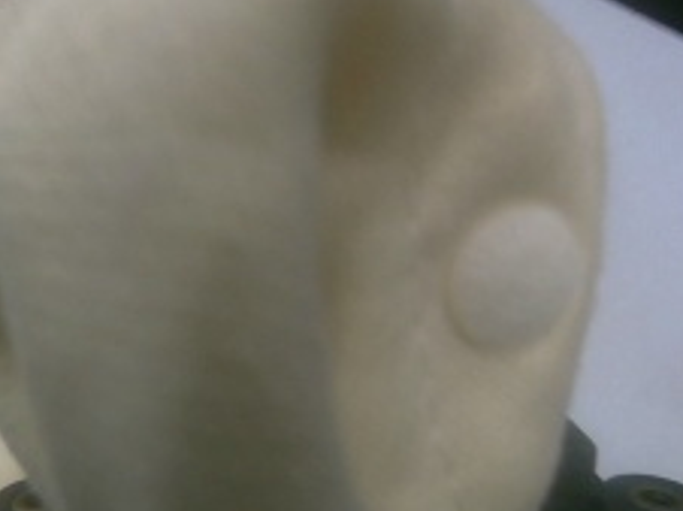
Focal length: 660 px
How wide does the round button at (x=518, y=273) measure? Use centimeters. Somewhere near 1.3 cm.
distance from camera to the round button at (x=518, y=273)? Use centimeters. Roughly 5.7 cm.
